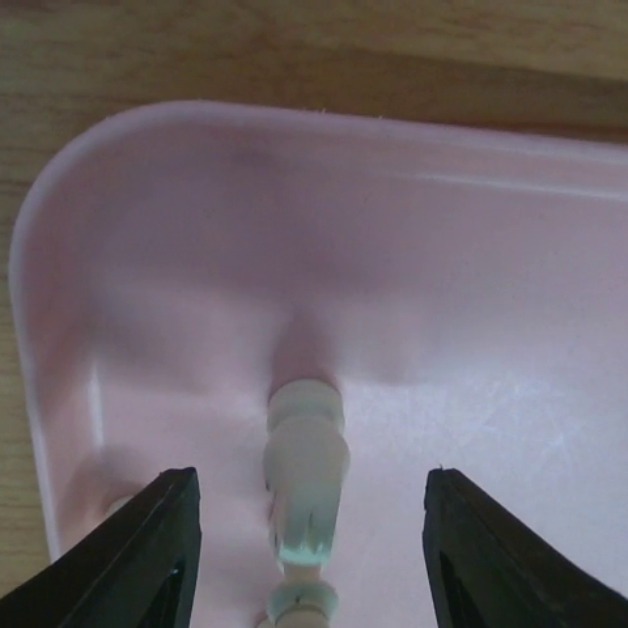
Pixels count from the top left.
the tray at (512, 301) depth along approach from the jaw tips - 1.0 inches
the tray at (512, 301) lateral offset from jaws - right: 1.6 inches
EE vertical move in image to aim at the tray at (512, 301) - up
